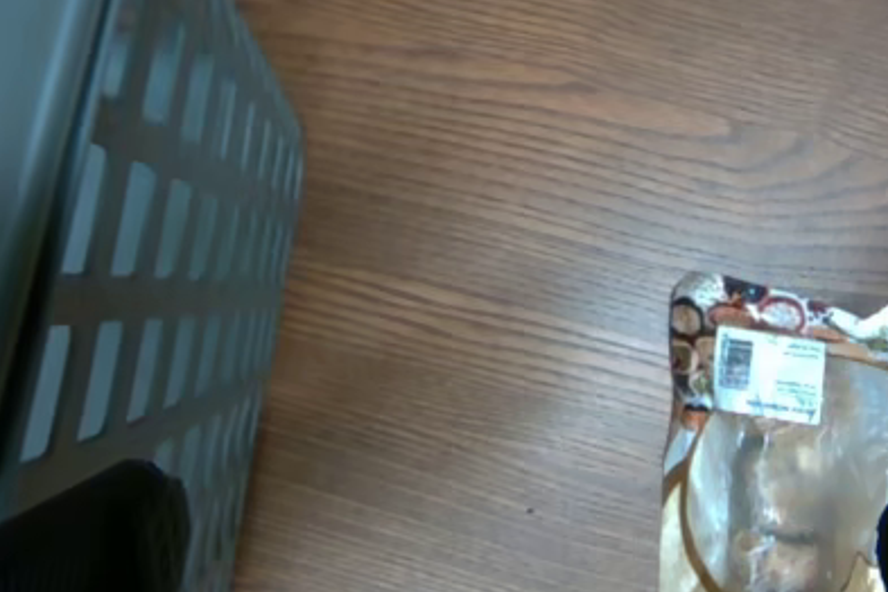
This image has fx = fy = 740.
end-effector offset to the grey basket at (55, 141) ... 6.7 cm left / 4.0 cm up / 3.0 cm forward.
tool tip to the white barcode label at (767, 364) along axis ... 21.1 cm.
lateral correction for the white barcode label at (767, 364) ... Right.
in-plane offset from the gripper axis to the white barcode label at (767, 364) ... 11.1 cm right / 12.7 cm down.
